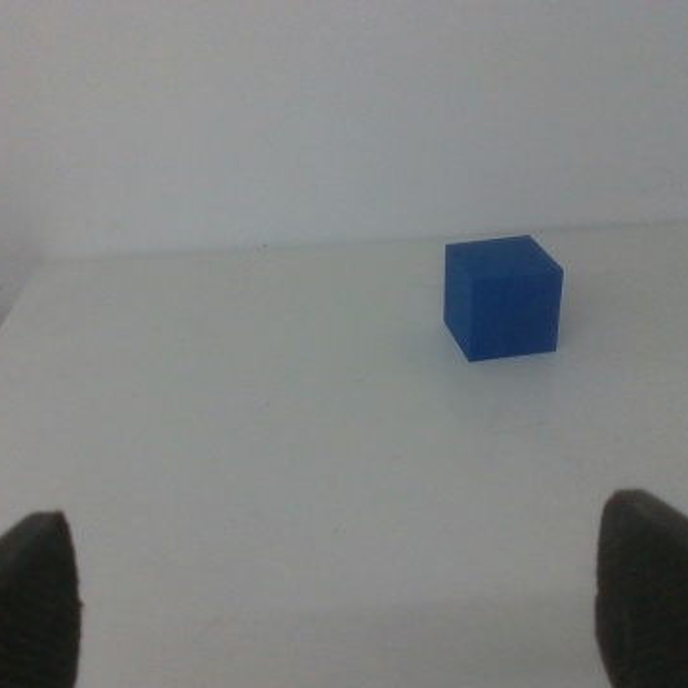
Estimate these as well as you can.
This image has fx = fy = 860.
**the blue cube seen at column 503, row 297, width
I need it in mm. A rough figure will do. Just the number.**
65

**Estimate the distance from the camera to the blue cube seen at column 503, row 297. I need it in mm. A rough figure will do. Just the number.**
466

